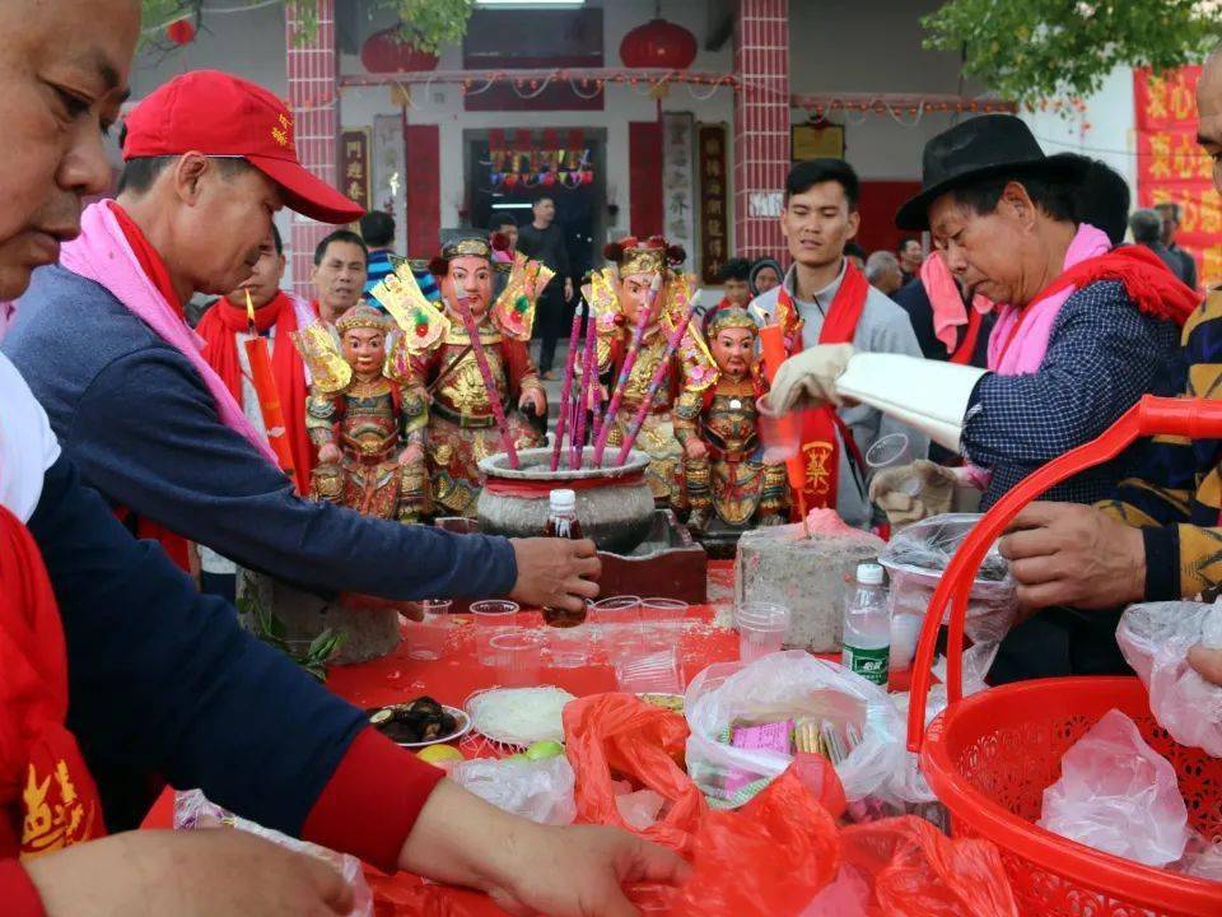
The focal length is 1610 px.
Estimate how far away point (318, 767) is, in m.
1.26
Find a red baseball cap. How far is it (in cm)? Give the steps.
Position in the image: (231, 134)
Edge pixels: (149, 96), (360, 208)
Size in pixels = sqrt((360 - 149)**2 + (208 - 96)**2) = 239 px
Real size ~ 26.9 cm
Depth = focal length * real size / size in pixels = 1610 * 26.9 / 239 = 181.2 cm
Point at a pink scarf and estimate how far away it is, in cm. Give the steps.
Position in the image: (147, 306)
Edge pixels: (82, 214), (276, 462)
Size in pixels = sqrt((276 - 82)**2 + (462 - 214)**2) = 315 px
Real size ~ 34.5 cm
Depth = focal length * real size / size in pixels = 1610 * 34.5 / 315 = 176.3 cm
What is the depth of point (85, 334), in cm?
165.1
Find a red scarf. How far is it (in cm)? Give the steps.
Position in the image: (171, 297)
Edge pixels: (116, 204), (176, 564)
Size in pixels = sqrt((176 - 116)**2 + (564 - 204)**2) = 365 px
Real size ~ 40.7 cm
Depth = focal length * real size / size in pixels = 1610 * 40.7 / 365 = 179.5 cm
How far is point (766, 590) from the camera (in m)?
1.91
